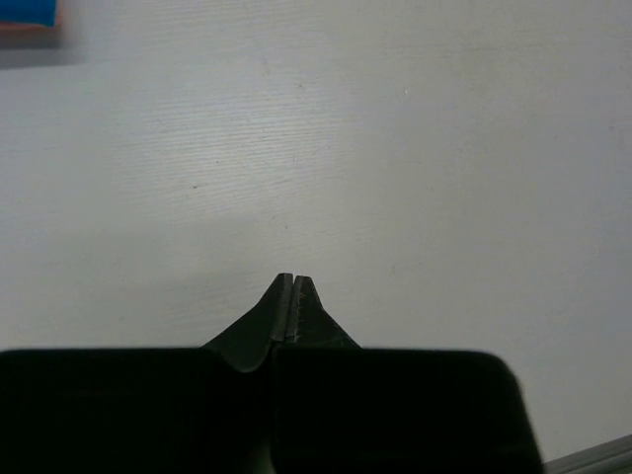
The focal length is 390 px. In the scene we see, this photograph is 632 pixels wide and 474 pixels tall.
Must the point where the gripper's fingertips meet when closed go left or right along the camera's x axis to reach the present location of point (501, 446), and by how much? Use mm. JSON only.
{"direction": "right", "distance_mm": 20}

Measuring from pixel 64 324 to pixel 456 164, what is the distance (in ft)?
1.091

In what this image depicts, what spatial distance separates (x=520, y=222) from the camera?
0.347 metres

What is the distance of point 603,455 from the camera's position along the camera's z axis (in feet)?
1.196

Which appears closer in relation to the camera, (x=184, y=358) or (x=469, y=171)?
(x=184, y=358)

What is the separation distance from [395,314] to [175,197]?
0.652 feet

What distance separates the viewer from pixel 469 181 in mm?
337

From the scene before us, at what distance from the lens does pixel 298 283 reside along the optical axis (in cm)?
13.2

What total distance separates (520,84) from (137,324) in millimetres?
383

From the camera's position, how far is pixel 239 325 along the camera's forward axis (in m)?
0.095

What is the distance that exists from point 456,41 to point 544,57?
0.091 m

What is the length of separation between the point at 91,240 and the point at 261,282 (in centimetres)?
12.6

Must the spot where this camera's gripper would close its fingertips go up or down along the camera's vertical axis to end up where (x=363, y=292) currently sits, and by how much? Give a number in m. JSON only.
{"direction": "down", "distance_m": 0.026}

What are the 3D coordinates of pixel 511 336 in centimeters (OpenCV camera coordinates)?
(18.2, 8.6, 34.5)

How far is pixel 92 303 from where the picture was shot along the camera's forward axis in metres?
0.277

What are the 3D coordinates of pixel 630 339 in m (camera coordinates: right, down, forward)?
(0.312, 0.095, 0.372)

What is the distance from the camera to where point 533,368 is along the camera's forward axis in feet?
1.149

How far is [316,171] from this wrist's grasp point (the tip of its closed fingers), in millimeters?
176

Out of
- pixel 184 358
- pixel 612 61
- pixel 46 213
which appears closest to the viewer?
pixel 184 358

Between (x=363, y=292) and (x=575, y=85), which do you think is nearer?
(x=363, y=292)

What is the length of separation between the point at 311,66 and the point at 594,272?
0.322 metres

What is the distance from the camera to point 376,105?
1.050 ft

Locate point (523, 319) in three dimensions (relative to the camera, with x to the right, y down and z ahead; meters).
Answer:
(0.195, 0.071, 0.348)

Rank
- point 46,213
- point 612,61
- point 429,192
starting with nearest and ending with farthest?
1. point 46,213
2. point 429,192
3. point 612,61

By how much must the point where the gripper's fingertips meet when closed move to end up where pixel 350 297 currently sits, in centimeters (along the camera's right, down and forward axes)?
(3.9, 2.9, 16.6)

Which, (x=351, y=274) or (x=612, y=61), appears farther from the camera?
(x=612, y=61)

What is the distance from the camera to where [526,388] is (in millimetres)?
349
